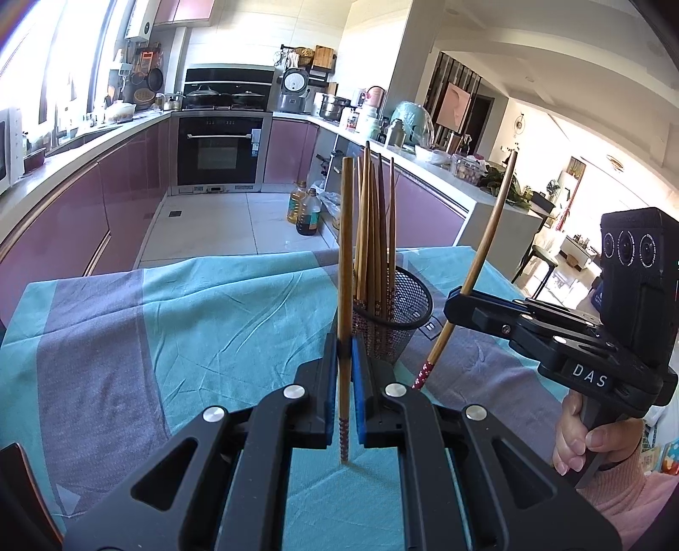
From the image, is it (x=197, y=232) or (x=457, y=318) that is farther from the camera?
(x=197, y=232)

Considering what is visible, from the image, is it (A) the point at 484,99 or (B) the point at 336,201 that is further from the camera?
(A) the point at 484,99

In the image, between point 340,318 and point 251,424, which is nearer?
point 251,424

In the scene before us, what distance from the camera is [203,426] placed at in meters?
0.06

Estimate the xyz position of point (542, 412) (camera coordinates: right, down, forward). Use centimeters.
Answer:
(27.7, 19.2, 24.3)

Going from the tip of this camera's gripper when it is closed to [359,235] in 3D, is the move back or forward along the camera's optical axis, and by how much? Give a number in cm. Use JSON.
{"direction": "forward", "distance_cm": 10.8}

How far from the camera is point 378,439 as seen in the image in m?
0.07

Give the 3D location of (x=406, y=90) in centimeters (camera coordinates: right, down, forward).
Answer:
(45.9, -131.9, 150.0)

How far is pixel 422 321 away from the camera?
20.4 cm

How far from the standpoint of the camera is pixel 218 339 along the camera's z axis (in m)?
0.24

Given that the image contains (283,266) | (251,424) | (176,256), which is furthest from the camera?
(176,256)

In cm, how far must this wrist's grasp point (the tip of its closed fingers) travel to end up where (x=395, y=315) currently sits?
13.6

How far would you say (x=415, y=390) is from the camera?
0.08 meters

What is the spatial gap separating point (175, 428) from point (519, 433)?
364 mm

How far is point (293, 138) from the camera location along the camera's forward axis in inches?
81.97

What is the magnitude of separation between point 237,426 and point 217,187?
2.45 metres

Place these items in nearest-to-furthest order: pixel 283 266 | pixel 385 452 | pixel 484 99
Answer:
pixel 385 452 → pixel 283 266 → pixel 484 99

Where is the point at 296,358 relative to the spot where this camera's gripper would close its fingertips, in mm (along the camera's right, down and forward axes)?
(-47, 52, 124)

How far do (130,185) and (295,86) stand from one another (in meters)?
1.84

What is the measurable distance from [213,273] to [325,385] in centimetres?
27.7

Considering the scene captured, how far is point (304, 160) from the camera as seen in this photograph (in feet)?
7.35

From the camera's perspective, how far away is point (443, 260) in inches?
19.61

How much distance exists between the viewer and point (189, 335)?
23.6cm

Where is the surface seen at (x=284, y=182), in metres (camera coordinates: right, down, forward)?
(-0.546, -0.877, 2.347)

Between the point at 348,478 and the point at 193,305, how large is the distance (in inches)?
9.33

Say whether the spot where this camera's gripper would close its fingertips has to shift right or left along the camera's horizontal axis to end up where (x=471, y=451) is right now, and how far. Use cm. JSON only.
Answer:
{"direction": "right", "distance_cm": 3.5}

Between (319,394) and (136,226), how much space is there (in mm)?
1615
